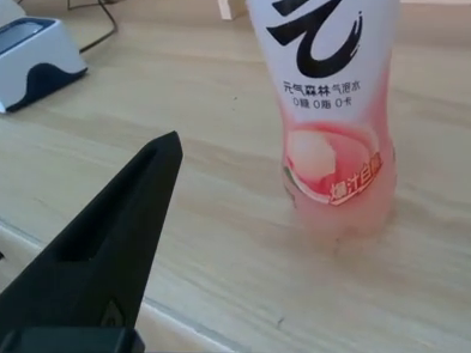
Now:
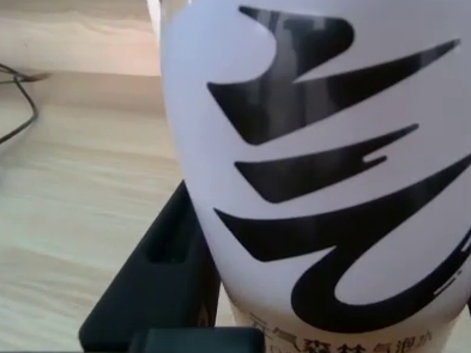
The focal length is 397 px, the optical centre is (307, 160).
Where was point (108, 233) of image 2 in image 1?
[166, 107]
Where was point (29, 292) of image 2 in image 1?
[113, 140]
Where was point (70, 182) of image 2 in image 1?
[140, 75]
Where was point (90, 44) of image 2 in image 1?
out of view
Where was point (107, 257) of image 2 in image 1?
[165, 121]
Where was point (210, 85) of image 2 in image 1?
moved
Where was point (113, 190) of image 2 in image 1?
[171, 80]
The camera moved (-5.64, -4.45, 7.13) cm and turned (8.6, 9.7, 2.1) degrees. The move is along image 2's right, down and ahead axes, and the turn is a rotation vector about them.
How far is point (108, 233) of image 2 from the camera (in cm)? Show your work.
In image 1: (166, 107)
Lens distortion: small
With the camera's turn undone = (166, 107) rotated by (-8.6, -9.7, -2.1) degrees = (85, 172)
Disparity in y = 172 - 233 = -61 px
Pixels from centre = 172 - 160 = 12 px
Depth = (focal length * move down - pixels from centre * move ahead) / disparity = (397 * (-4.45) - 12 * 7.13) / (-61) = (-1766.65 - 85.56) / (-61) = -1852.21 / (-61) = 30.4 cm
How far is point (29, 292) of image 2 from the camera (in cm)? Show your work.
In image 1: (113, 140)
Lens distortion: small
With the camera's turn undone = (113, 140) rotated by (-8.6, -9.7, -2.1) degrees = (20, 210)
Disparity in y = 210 - 292 = -82 px
Pixels from centre = 210 - 160 = 50 px
Depth = (focal length * move down - pixels from centre * move ahead) / disparity = (397 * (-4.45) - 50 * 7.13) / (-82) = (-1766.65 - 356.5) / (-82) = -2123.15 / (-82) = 25.9 cm
